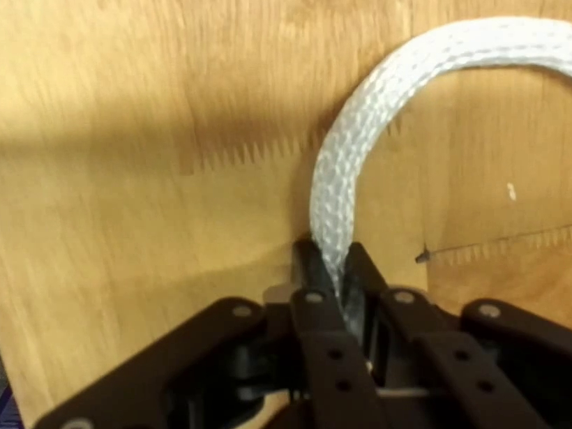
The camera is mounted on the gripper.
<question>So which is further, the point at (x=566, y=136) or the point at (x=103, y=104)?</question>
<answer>the point at (x=566, y=136)</answer>
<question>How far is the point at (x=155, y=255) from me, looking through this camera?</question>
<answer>16.3 centimeters</answer>
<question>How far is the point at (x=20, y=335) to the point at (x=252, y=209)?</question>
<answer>8.7 centimeters</answer>
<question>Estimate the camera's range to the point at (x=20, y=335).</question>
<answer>16.2 centimeters</answer>
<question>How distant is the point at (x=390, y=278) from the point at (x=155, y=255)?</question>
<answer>8.0 centimeters</answer>
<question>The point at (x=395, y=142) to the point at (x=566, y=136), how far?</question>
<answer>5.9 centimeters</answer>
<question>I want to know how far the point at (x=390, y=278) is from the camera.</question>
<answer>18.1 centimeters</answer>
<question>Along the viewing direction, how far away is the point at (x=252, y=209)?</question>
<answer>16.5 centimeters</answer>
